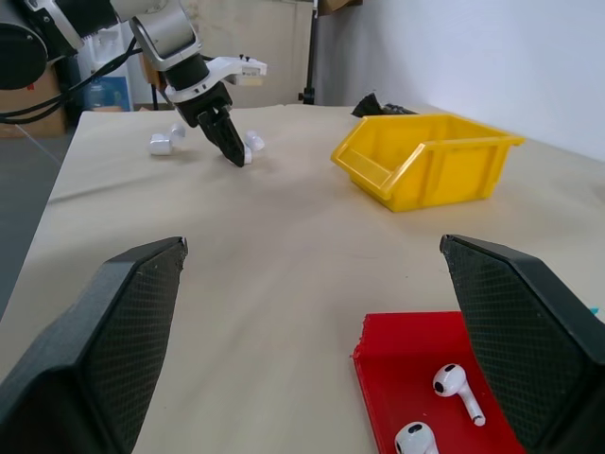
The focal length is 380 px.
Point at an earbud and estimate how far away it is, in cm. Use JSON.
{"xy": [414, 439], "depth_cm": 17.5}
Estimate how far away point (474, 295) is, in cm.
8.7
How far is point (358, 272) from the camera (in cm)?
32.9
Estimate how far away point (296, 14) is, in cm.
115.7
